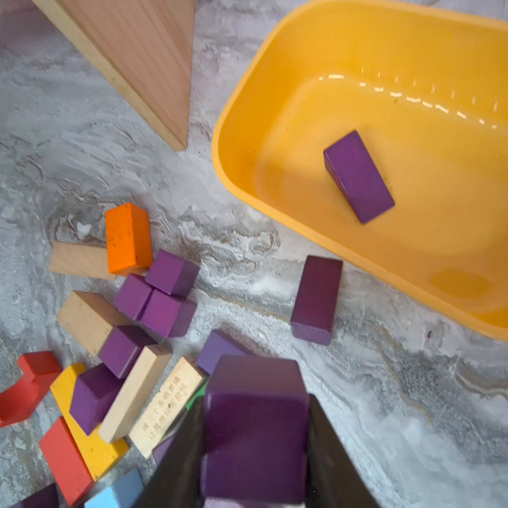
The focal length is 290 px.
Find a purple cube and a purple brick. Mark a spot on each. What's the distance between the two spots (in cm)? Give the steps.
Purple cube: pixel (347, 161), depth ~ 22.6 cm
Purple brick: pixel (316, 299), depth ~ 21.7 cm
Difference across the image ~ 10.4 cm
Depth difference = 22.6 - 21.7 = 0.9 cm
Total distance = sqrt(difference across the image**2 + depth difference**2) = sqrt(10.4**2 + 0.9**2) = 10.4 cm
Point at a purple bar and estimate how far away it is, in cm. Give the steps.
Location: (220, 344)
Edge pixels: (208, 374), (233, 340)
Apparent span = sqrt((233 - 208)**2 + (374 - 340)**2) = 42 px
True span ~ 3.3 cm
Depth = focal length * true span / apparent span = 290 * 3.3 / 42 = 22.8 cm
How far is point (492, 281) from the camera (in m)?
0.198
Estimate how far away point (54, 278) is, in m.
0.317
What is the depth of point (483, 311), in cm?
19.1
